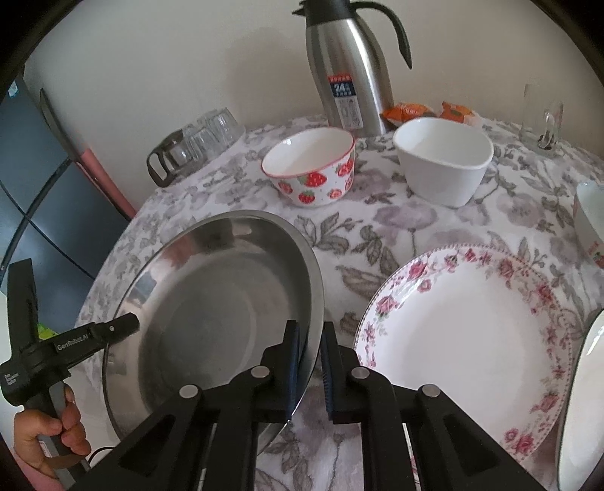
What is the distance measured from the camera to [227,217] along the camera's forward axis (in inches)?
8.36

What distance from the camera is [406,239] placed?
205mm

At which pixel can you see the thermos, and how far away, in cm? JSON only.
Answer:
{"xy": [347, 68], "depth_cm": 24.5}

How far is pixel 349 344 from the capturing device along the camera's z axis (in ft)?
0.562

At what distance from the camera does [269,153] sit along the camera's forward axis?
10.66 inches

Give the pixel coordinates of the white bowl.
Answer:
(442, 159)

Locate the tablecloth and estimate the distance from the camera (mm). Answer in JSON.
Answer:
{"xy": [378, 234], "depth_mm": 220}

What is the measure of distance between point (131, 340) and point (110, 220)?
133.9 centimetres

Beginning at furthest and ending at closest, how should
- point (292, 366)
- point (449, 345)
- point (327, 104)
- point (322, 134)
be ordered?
1. point (327, 104)
2. point (322, 134)
3. point (449, 345)
4. point (292, 366)

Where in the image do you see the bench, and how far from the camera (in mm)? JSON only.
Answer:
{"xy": [340, 234], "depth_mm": 236}

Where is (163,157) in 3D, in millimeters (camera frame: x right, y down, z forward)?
(-353, -269, 451)

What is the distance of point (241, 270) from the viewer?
21.0cm

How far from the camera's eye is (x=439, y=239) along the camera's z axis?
0.629ft

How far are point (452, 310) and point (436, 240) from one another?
0.072m

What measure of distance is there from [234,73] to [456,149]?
21.72 inches

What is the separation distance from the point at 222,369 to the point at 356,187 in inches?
9.65

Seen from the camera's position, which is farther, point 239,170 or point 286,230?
point 239,170

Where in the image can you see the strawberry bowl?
[313,170]

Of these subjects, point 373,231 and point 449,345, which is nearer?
point 449,345

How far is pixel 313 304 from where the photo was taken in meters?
0.128

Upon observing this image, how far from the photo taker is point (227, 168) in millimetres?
434

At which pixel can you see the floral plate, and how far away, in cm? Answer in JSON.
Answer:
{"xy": [464, 348], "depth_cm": 13.6}

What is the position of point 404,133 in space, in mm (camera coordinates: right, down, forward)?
(113, -152, 217)
